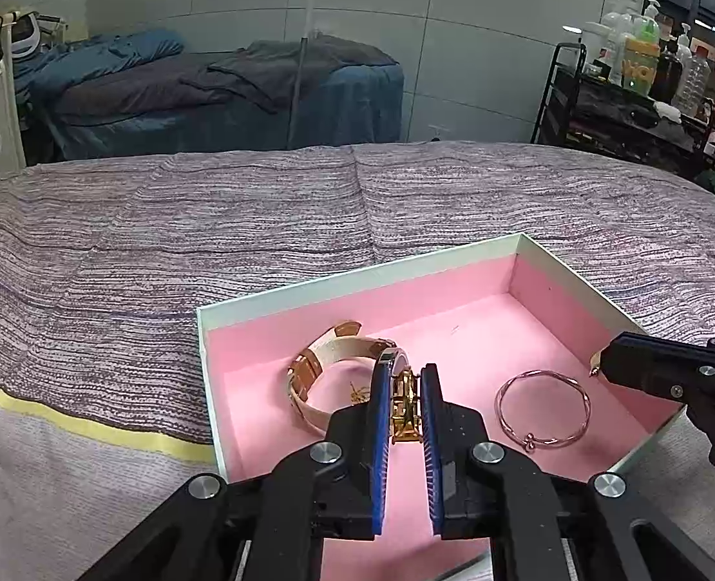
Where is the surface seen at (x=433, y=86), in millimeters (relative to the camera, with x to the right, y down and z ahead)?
(263, -740, 1284)

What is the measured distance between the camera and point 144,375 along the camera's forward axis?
0.646 ft

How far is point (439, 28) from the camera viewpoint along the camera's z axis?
3.763ft

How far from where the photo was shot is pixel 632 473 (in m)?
0.14

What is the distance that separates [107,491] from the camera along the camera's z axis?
13.8 cm

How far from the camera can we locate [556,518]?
0.06m

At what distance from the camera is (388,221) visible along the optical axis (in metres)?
0.33

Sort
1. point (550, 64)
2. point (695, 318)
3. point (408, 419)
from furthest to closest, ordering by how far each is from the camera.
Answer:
point (550, 64) → point (695, 318) → point (408, 419)

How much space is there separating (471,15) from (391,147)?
3.345ft

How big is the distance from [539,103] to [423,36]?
47.8 cm

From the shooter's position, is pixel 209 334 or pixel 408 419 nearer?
pixel 408 419

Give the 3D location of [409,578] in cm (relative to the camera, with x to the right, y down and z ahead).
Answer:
(1.7, 11.4, 12.5)

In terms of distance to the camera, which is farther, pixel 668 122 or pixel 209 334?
pixel 668 122

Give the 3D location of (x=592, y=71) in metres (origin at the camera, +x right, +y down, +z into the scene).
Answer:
(0.483, -0.461, 0.632)

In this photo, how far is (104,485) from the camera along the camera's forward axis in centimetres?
14.0

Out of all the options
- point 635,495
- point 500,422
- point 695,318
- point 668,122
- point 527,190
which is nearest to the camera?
point 635,495

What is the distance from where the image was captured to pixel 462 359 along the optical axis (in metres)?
0.22

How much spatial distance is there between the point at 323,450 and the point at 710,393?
0.12 meters

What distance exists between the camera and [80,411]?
0.554ft

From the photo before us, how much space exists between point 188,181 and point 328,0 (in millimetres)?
1300

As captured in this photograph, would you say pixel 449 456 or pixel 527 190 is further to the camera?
pixel 527 190

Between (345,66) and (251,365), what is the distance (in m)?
0.87

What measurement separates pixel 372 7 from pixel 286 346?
1443mm
